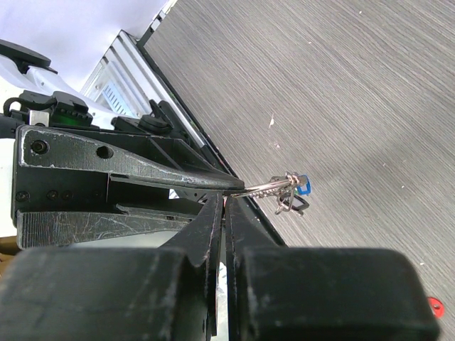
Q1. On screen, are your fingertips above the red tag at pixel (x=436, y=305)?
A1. yes

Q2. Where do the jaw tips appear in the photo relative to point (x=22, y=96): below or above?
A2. below

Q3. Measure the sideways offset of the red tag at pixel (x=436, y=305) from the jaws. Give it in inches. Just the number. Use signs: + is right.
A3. +1

